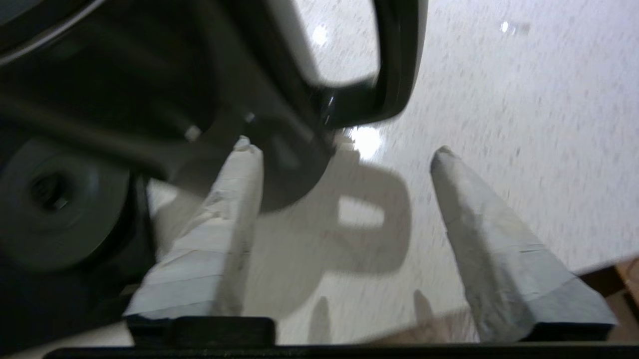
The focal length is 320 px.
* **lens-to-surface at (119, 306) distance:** 267 mm
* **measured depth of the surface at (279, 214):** 266 mm
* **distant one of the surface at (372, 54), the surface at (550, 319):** The surface at (372, 54)
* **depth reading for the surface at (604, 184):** 236 mm
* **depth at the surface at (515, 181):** 245 mm
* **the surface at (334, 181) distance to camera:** 266 mm
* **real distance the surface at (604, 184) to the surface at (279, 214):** 248 mm
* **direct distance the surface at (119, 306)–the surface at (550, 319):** 306 mm
